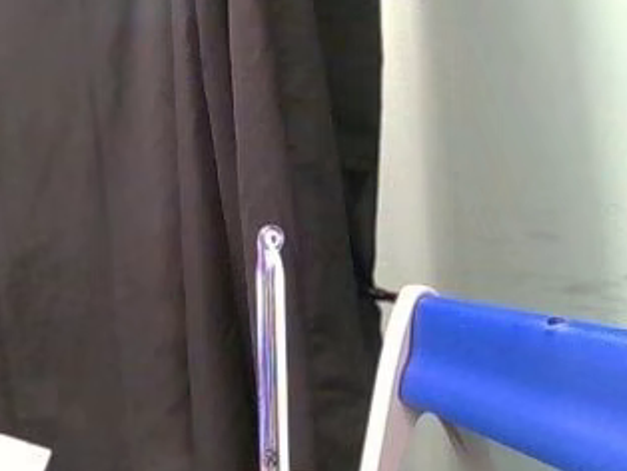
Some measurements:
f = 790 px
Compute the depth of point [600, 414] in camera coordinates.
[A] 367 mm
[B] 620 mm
[A] 367 mm
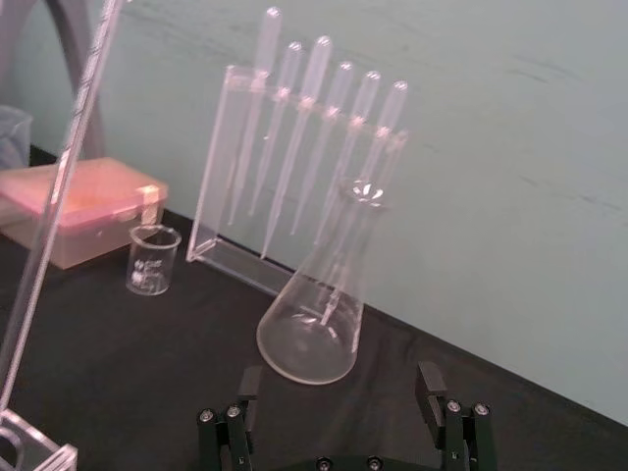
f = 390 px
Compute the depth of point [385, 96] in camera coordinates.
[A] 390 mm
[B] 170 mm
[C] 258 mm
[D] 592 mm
[D] 592 mm
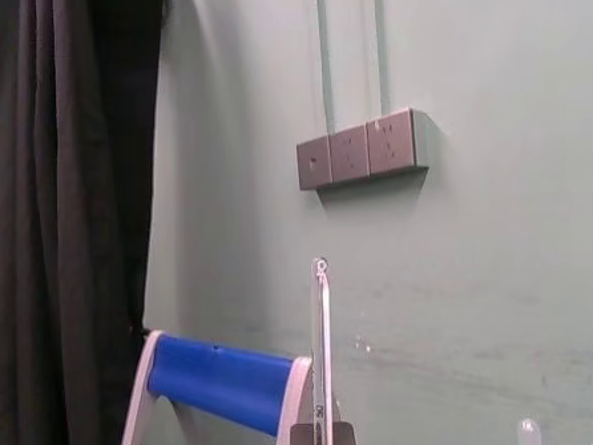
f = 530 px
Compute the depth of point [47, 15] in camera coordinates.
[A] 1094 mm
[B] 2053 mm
[A] 1094 mm
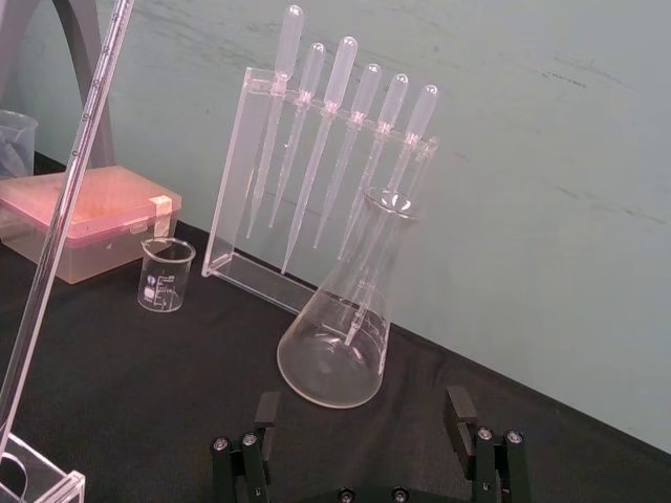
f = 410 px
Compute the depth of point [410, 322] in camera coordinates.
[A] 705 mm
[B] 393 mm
[A] 705 mm
